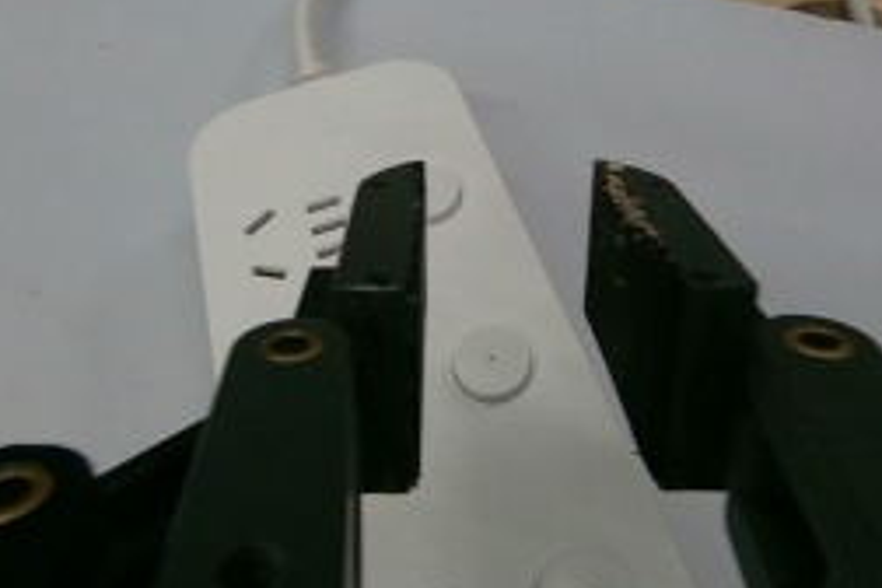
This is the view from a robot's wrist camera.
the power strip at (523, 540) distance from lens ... 11.9 centimeters
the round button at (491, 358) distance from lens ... 13.8 centimeters
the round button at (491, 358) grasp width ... 1.4 centimeters
